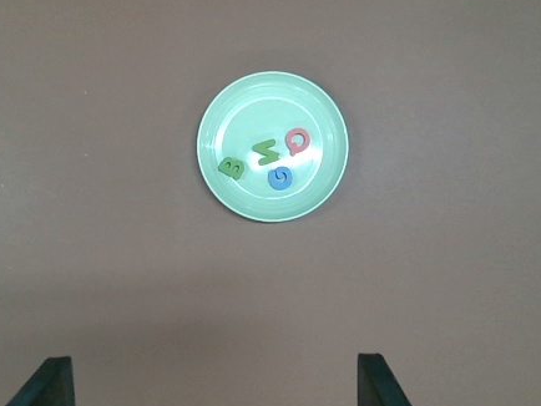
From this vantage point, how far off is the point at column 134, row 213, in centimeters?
65.0 cm
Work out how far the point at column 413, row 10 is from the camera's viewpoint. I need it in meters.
0.662 m
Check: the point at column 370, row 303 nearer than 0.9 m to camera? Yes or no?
yes
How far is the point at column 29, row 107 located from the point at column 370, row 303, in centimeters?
53.9 cm
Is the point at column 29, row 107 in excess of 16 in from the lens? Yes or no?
yes
